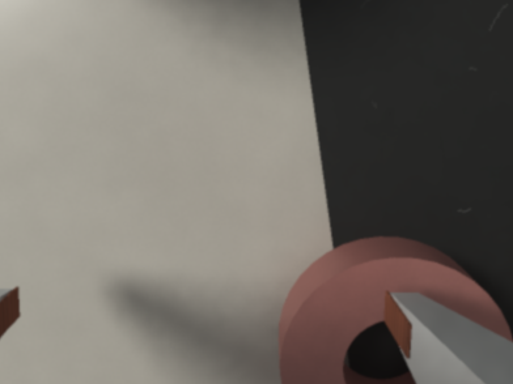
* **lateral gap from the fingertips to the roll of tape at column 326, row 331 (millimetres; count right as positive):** +36
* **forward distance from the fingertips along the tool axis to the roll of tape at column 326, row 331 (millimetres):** 10
